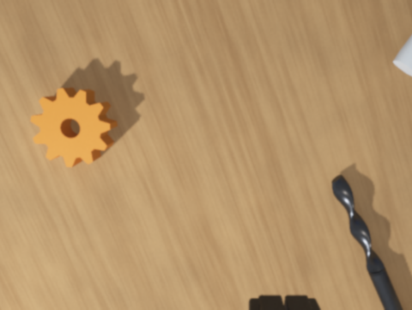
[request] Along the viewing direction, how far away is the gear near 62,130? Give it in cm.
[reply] Looks like 21.4 centimeters.
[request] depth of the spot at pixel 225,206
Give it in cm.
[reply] The depth is 22.9 centimeters.
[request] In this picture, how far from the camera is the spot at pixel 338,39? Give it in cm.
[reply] 20.9 centimeters.
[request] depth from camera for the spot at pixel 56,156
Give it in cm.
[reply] It's roughly 21.4 centimeters from the lens.
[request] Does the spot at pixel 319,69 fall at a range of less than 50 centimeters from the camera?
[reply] yes
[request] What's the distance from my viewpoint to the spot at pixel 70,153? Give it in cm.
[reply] 21.3 centimeters.
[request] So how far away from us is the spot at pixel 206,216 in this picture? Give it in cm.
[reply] Roughly 23.1 centimeters.
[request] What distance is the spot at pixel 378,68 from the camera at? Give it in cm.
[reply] Roughly 21.0 centimeters from the viewpoint.
